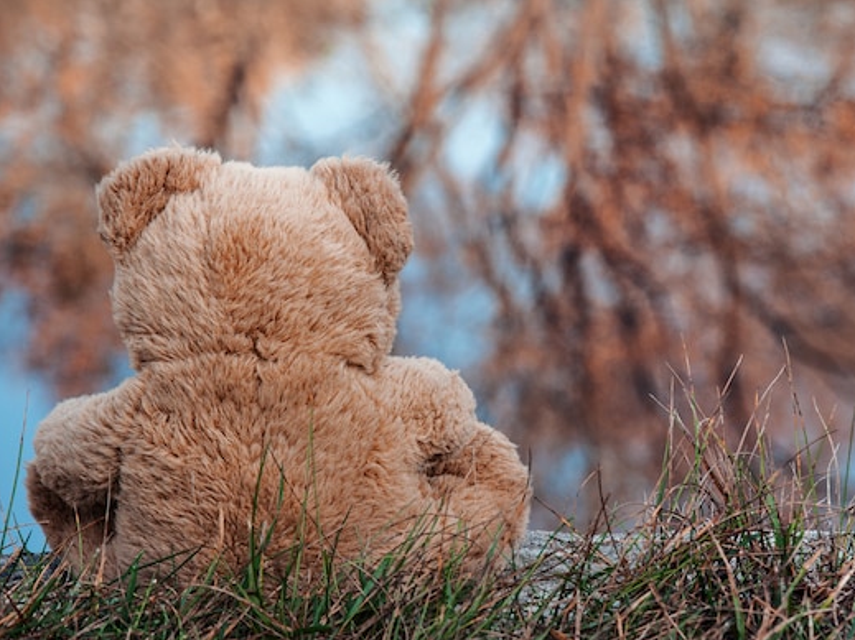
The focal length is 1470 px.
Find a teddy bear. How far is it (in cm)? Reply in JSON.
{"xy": [264, 389], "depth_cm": 87.4}
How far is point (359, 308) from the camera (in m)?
0.897
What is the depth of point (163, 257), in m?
0.888
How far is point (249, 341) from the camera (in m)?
0.878
